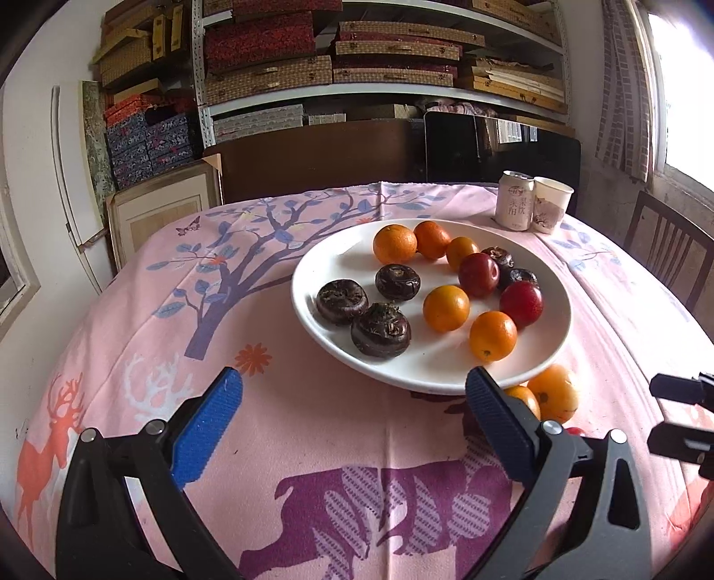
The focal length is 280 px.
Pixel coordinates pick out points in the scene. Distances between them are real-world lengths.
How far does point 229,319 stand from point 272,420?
12.3cm

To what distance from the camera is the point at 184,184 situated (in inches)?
36.72

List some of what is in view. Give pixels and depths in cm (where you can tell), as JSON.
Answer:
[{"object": "drink can", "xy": [516, 201], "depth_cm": 35.6}, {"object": "white plate", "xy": [558, 339], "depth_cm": 15.9}, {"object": "paper cup", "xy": [551, 205], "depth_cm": 33.8}, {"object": "wooden chair", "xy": [670, 250]}]

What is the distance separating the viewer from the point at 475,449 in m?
0.138

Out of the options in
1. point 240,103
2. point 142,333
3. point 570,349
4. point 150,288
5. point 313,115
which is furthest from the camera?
point 313,115

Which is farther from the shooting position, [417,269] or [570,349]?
[417,269]

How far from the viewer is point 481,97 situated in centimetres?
93.7

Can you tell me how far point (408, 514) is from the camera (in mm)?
111

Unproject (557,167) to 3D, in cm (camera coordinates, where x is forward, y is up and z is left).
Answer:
(101.9, 65.8, -105.6)

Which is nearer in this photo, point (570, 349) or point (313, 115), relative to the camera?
point (570, 349)

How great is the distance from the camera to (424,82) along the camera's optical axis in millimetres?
892

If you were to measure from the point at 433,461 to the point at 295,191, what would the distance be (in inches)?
43.88

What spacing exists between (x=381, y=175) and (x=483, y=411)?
44.60 inches

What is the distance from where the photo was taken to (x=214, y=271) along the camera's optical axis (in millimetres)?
324

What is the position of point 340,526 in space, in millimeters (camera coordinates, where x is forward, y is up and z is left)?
(108, -125, 7)

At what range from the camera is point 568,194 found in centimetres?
31.5

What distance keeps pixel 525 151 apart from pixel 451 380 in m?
1.334

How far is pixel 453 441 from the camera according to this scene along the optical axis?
14.5 centimetres
